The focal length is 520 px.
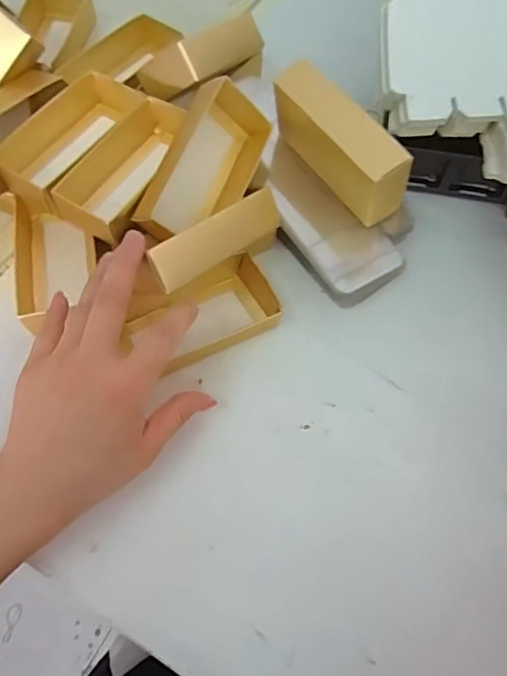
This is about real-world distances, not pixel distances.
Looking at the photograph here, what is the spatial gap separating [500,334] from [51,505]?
13.00 inches

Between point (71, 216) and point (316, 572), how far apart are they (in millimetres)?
294

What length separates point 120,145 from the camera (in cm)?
40.4

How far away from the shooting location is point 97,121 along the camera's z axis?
17.10 inches

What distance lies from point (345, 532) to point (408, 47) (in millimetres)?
341

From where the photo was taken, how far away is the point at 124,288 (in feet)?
0.99

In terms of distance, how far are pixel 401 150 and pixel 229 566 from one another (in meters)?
0.28

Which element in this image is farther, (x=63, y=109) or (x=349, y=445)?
(x=63, y=109)

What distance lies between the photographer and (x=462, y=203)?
17.02 inches

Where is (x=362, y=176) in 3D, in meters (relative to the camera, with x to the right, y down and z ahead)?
(0.071, -0.105, 0.339)

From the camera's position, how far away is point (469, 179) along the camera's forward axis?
43.1 cm

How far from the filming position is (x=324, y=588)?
0.31 metres

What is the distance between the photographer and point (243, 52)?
45.5cm

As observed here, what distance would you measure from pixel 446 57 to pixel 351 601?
1.221 feet

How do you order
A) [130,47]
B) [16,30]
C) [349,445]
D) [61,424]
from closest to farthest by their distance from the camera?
[61,424] < [349,445] < [16,30] < [130,47]

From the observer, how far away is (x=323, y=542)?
0.32 metres

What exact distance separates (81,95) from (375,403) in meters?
0.33

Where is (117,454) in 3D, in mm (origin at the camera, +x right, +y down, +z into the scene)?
(-75, 65, 288)

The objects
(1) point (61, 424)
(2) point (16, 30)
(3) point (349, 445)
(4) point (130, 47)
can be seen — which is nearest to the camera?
(1) point (61, 424)

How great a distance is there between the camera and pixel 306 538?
0.33 metres

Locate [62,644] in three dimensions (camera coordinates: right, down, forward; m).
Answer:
(-0.339, 0.542, 0.920)

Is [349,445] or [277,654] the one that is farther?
[349,445]

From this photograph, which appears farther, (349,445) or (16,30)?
(16,30)
